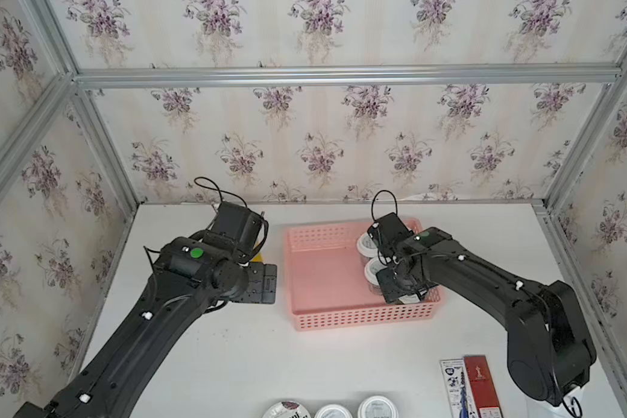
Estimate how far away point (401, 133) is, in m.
1.115
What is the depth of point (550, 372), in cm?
52.7
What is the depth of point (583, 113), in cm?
105.4
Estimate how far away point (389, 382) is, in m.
0.908
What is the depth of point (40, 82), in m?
0.874
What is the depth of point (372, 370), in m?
0.921
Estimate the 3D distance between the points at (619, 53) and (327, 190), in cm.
74.1
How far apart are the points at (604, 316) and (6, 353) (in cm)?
127.3
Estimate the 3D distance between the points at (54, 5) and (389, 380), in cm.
99.5
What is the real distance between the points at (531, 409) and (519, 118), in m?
0.753
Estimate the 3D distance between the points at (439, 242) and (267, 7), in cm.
58.9
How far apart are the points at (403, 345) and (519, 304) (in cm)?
45.7
